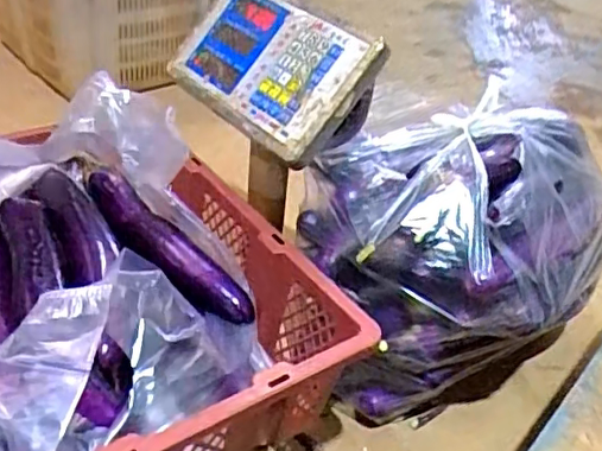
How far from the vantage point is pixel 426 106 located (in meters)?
0.835

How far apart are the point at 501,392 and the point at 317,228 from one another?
12.33 inches

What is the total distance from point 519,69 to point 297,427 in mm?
1286

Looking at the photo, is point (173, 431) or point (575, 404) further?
point (575, 404)

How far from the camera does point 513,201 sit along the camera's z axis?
0.619 metres

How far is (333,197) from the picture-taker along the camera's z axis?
71.8 cm

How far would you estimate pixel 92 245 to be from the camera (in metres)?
0.629

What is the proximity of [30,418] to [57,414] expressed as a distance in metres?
0.018

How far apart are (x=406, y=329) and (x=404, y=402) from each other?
9.8 cm

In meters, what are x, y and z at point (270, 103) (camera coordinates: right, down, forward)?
(-0.030, -0.117, 0.651)

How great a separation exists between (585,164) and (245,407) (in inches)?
20.17

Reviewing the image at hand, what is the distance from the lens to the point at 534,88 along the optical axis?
1.545 m

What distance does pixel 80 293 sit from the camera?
1.654 ft

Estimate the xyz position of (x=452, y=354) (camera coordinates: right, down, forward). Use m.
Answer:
(0.155, 0.132, 0.691)

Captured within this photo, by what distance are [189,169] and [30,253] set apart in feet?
0.652

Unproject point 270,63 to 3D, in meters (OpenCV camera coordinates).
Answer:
(-0.031, -0.165, 0.686)

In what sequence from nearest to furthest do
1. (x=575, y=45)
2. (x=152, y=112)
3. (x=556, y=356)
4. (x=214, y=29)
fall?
(x=152, y=112) → (x=214, y=29) → (x=556, y=356) → (x=575, y=45)

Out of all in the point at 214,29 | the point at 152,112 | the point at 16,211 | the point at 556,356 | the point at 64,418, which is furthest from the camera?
the point at 556,356

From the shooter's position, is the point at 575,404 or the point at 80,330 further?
the point at 575,404

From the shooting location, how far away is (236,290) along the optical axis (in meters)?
0.669

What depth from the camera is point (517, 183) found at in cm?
63.6

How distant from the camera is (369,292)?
2.314ft

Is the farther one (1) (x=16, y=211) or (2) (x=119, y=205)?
(2) (x=119, y=205)
